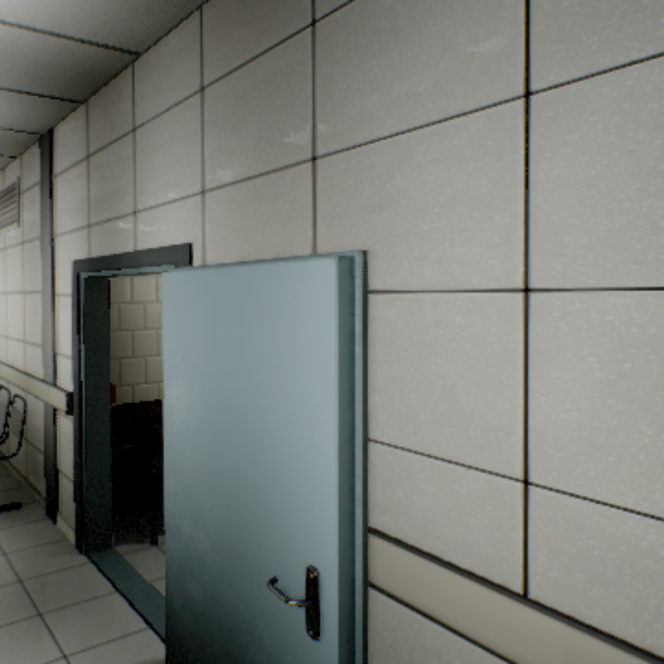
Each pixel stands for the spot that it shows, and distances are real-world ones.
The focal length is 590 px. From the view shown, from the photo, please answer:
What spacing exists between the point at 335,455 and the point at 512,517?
49 cm

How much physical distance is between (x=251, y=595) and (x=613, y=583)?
129 cm

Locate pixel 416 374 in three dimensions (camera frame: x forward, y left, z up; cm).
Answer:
(184, -24, -12)

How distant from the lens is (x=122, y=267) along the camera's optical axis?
3.43m

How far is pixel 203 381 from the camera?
2512 millimetres

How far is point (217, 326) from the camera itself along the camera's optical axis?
2.38 m

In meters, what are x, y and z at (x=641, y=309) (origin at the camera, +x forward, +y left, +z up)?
(1.39, -0.65, 0.05)

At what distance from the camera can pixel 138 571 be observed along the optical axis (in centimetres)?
403

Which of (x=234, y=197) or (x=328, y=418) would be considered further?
(x=234, y=197)

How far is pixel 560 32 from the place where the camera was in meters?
1.47

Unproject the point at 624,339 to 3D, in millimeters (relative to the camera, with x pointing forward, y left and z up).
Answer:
(1414, -627, -12)

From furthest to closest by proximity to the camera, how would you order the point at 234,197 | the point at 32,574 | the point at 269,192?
the point at 32,574
the point at 234,197
the point at 269,192

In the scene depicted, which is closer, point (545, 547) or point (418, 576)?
point (545, 547)

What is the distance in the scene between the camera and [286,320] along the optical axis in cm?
197

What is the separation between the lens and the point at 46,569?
3.96 metres

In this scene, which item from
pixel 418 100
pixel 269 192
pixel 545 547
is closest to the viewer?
pixel 545 547

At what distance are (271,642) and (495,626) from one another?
88cm

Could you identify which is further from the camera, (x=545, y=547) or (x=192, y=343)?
(x=192, y=343)

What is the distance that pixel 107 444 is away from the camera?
13.9 feet

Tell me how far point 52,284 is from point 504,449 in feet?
13.5

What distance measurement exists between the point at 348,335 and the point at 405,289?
0.79 feet

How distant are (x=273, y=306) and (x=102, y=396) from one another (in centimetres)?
271

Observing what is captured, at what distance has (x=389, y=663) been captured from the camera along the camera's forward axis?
1991mm
